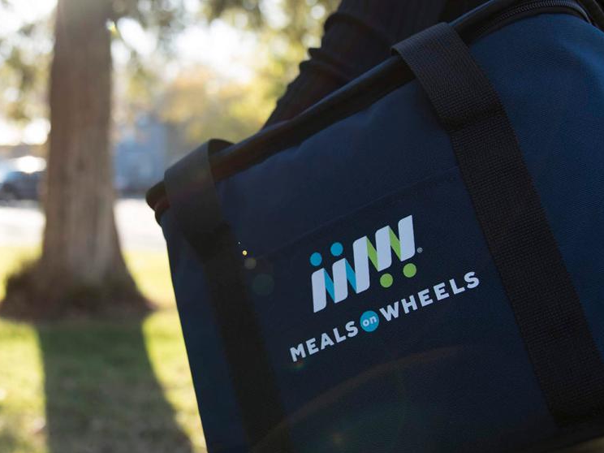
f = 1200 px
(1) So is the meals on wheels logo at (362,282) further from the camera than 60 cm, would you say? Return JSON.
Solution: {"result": true}
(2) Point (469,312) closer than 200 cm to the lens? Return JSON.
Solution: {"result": true}
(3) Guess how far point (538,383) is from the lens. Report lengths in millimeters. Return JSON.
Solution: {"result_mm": 942}
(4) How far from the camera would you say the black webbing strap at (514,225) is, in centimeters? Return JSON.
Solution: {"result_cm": 95.2}
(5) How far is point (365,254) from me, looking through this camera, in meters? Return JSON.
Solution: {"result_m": 0.987}
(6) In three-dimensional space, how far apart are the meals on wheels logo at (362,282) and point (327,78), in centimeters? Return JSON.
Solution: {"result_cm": 23.5}
